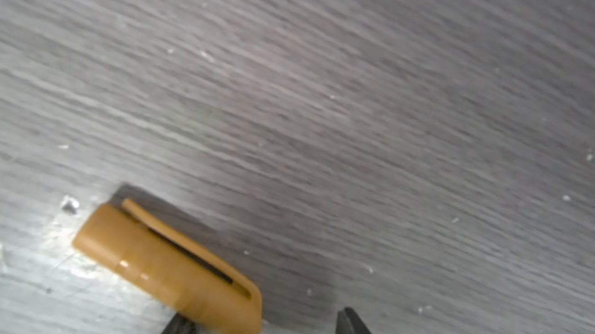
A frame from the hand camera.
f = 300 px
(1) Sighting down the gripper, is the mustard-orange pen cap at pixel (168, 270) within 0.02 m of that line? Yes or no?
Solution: No
